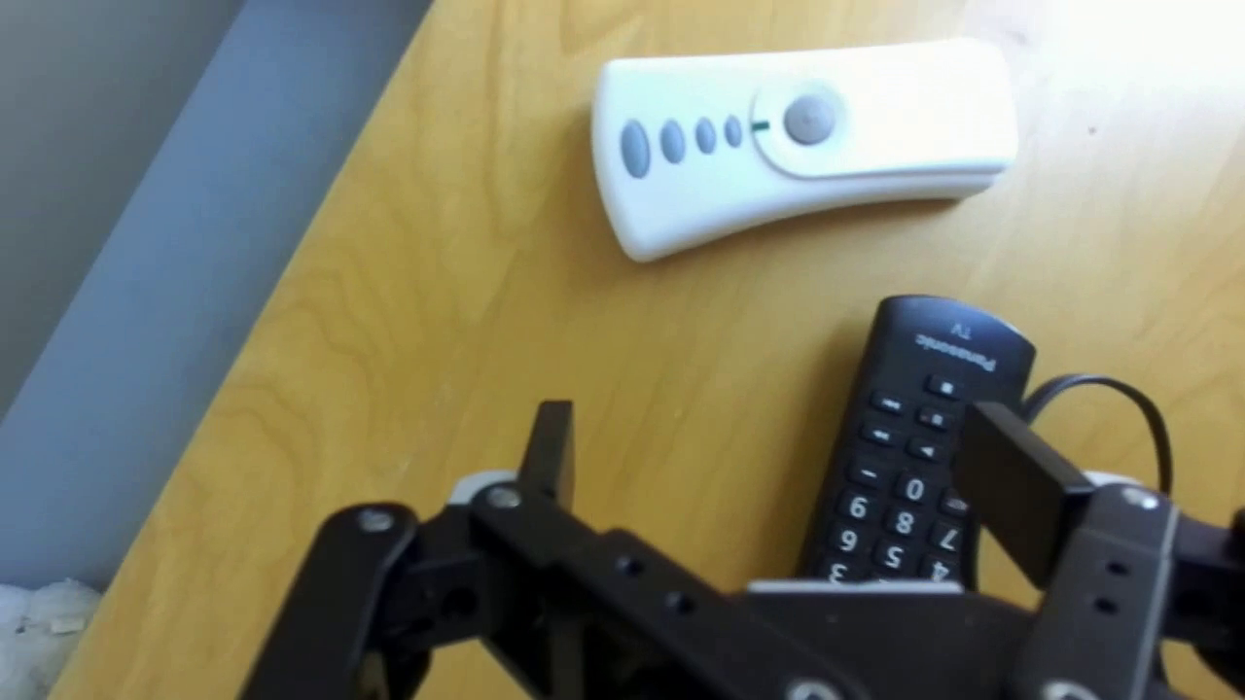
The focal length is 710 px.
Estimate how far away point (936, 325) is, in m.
0.219
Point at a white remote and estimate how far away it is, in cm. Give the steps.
Pixel: (806, 135)
Opposite edges: (594, 163), (1016, 128)
Size in the image = sqrt((1016 - 594)^2 + (163 - 128)^2) = 423 px
True size: about 13.0 cm
Distance = focal length * true size / size in the image = 710 * 13.0 / 423 = 21.8 cm
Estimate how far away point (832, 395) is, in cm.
24.2
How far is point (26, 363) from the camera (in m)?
0.474
